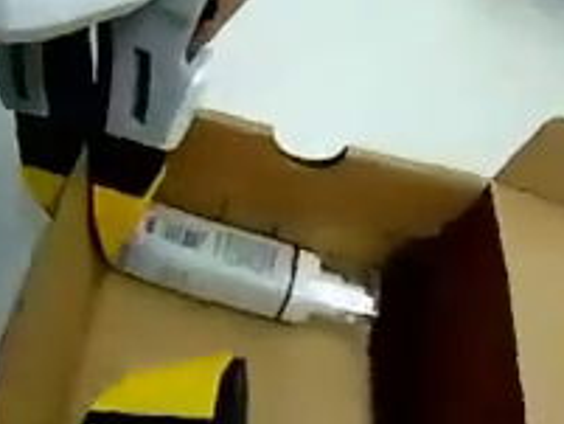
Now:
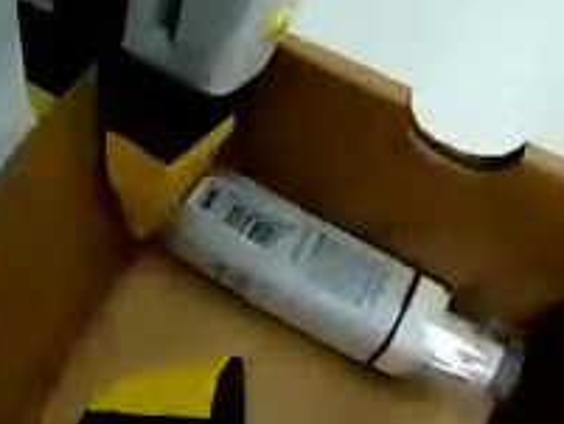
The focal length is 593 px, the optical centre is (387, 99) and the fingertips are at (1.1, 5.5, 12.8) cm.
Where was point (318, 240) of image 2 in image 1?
[227, 238]
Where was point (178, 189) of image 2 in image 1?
[136, 218]
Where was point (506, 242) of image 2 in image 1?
[349, 214]
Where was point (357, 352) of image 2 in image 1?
[267, 311]
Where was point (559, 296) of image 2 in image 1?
[395, 242]
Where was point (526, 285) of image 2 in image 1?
[370, 240]
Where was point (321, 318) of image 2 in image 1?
[239, 293]
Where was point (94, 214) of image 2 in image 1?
[87, 252]
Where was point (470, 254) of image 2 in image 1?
[326, 227]
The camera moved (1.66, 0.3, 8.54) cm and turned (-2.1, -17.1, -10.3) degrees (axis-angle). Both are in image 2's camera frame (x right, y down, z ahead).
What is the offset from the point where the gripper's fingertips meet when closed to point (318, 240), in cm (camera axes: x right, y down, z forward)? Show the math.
Same point in image 1: (227, 238)
Lens distortion: too large to triangulate
Estimated depth ~ 16.8 cm
Right of the camera = (x - centre x) * depth / focal length = (318 - 387) * 16.8 / 593 = -2.0 cm
Down from the camera = (y - centre y) * depth / focal length = (240 - 99) * 16.8 / 593 = 4.0 cm
From the fingertips = (right, down, depth) - fingertips = (-2.0, 4.0, 16.8) - (1.1, 5.5, 12.8) = (-3.1, -1.5, 4.0) cm
If I closed now, would that point be between the fingertips? no
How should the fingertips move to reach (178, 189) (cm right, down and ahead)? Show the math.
Same point in image 1: (136, 218)
Lens distortion: too large to triangulate
Estimated depth ~ 14.2 cm
Right of the camera ~ -5.3 cm
Down from the camera ~ 2.3 cm
From the fingertips = (right, down, depth) - fingertips = (-5.3, 2.3, 14.2) - (1.1, 5.5, 12.8) = (-6.4, -3.2, 1.4) cm
If I closed now, would that point be between the fingertips? no
